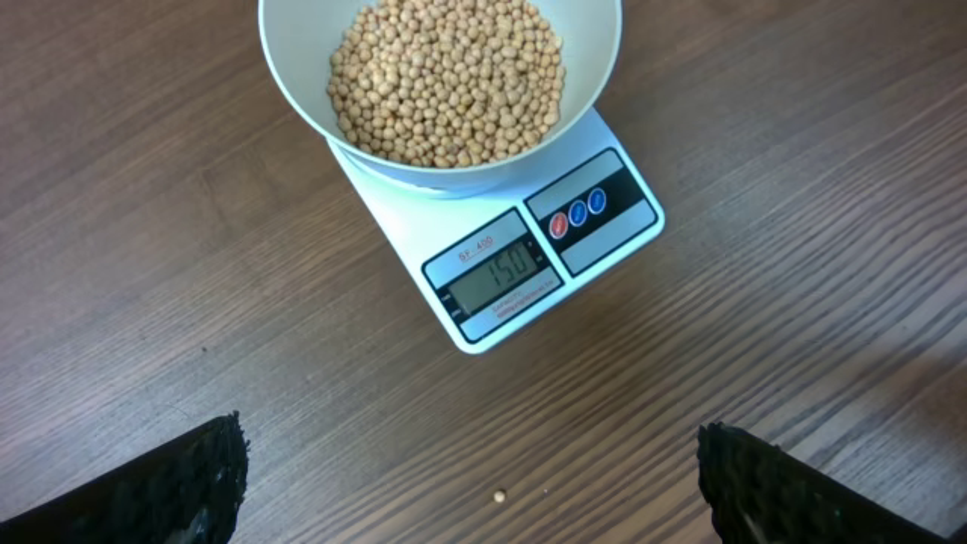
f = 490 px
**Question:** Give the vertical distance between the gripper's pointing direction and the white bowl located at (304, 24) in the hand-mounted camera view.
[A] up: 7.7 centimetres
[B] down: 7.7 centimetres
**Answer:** A

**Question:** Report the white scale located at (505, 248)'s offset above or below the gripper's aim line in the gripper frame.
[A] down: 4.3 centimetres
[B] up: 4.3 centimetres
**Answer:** A

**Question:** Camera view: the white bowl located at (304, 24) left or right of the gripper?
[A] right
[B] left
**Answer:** B

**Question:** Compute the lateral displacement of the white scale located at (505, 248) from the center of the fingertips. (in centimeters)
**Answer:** Right: 1.3 centimetres.

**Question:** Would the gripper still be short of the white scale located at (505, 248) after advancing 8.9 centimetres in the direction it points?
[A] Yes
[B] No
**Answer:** A

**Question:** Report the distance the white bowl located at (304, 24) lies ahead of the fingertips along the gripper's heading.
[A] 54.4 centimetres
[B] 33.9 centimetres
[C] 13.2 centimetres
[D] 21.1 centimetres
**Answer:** D

